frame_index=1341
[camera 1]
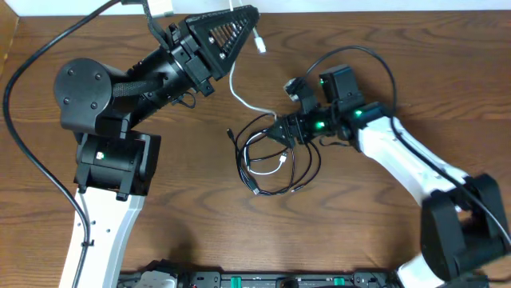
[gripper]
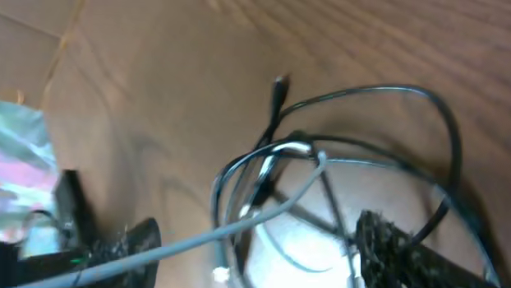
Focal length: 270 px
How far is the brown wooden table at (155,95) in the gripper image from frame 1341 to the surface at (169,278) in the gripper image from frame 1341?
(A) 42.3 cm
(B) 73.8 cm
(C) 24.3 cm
C
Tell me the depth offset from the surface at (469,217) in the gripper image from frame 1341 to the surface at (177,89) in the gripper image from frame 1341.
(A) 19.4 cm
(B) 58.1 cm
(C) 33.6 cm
A
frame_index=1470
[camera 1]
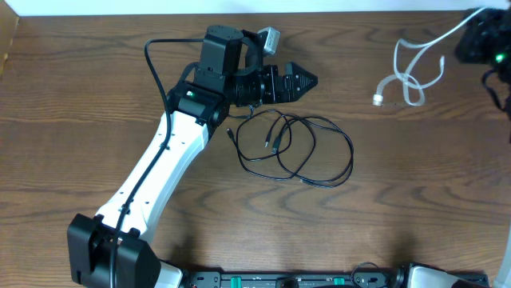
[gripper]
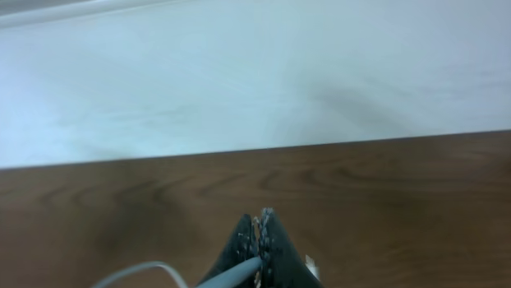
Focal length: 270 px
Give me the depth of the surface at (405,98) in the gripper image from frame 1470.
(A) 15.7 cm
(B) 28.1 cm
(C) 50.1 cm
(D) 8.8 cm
C
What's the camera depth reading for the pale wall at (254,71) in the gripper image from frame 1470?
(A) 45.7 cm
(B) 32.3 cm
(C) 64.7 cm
A
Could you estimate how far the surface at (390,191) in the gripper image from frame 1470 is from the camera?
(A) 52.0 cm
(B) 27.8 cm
A
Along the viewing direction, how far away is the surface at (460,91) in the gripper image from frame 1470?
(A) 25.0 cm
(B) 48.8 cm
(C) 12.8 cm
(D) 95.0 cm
B
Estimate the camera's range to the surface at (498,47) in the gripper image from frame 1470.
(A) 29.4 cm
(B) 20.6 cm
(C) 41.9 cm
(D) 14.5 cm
C
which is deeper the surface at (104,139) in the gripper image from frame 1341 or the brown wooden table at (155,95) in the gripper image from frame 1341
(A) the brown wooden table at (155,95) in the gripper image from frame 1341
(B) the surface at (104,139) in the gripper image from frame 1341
B
